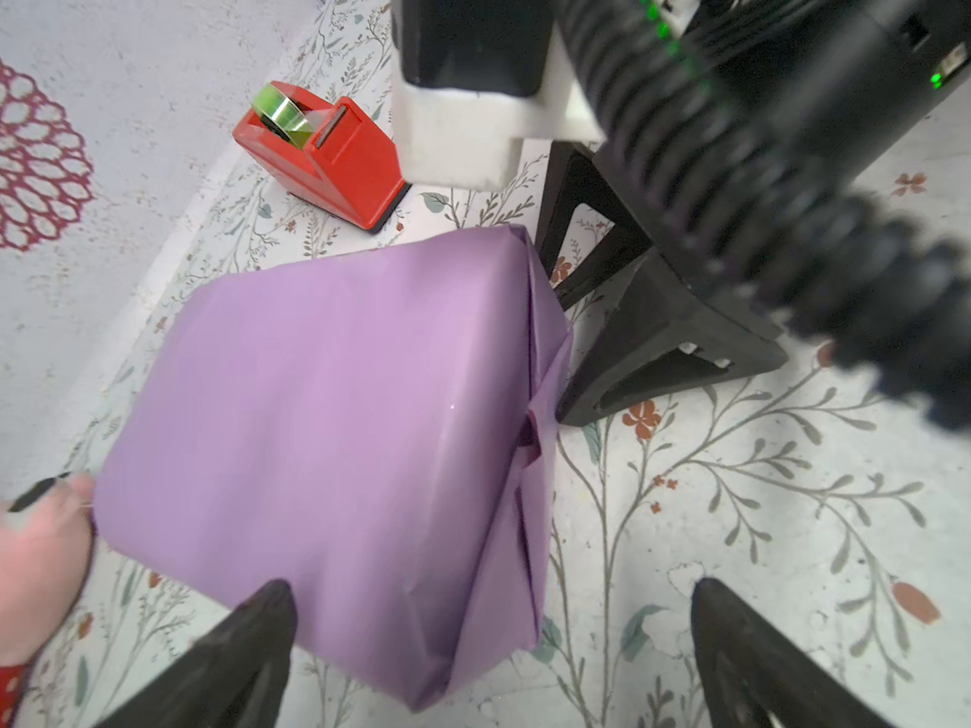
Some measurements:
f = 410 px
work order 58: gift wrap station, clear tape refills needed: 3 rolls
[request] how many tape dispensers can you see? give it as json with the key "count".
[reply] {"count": 1}
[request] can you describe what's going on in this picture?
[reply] a purple wrapped package sits on a white surface with a floral and leaf pattern, with a red tape dispenser behind it. black robot gripper parts and a ribbed black cable show on the right, and something pinkish is partly visible at the left edge.
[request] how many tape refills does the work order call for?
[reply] it calls for 3 rolls of clear tape.
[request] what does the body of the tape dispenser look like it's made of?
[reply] it looks like it's made of plastic.
[request] I need to center on the red tape dispenser at (x=319, y=147). Shift left or right? Reply in plain English.
[reply] It's left for the red tape dispenser at (x=319, y=147).
[request] Along the approach axis only, how far from the fingertips to the point at (x=351, y=409)? Reply in plain English.
[reply] 5.7 cm in the pointing direction.
[request] depth from camera for the red tape dispenser at (x=319, y=147)
Reply in plain English.
[reply] I'd say 26.5 cm.
[request] Determine whether the gripper is lined up with the point at (x=351, y=409) to a tolerance of 3 cm.
[reply] no
